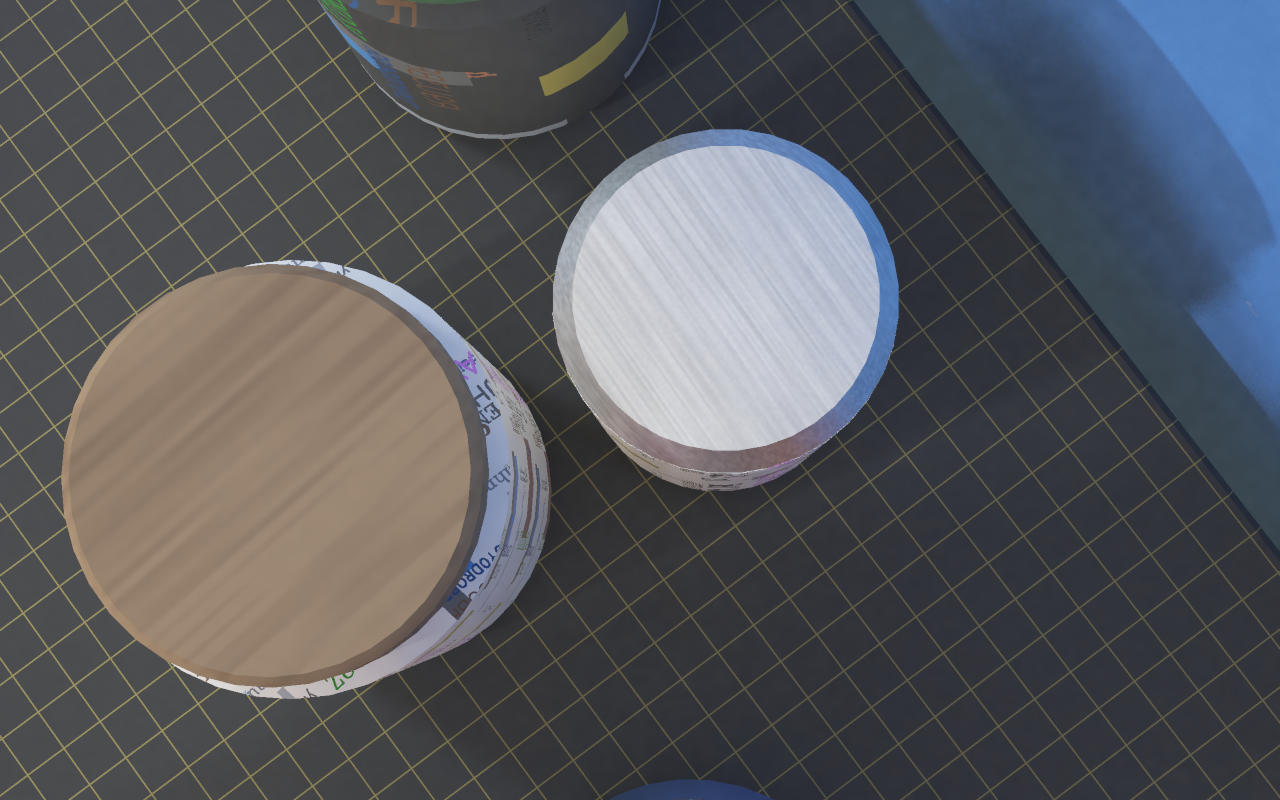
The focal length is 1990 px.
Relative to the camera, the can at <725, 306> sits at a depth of 15 in.
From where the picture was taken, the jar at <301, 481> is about 14 in away.
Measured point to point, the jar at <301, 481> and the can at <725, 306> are 3 in apart.
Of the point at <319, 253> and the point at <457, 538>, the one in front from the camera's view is the point at <457, 538>.
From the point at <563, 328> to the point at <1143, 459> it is 7 in.
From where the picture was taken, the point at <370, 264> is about 20 in away.
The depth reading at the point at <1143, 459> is 19 in.
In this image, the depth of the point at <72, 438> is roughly 14 in.
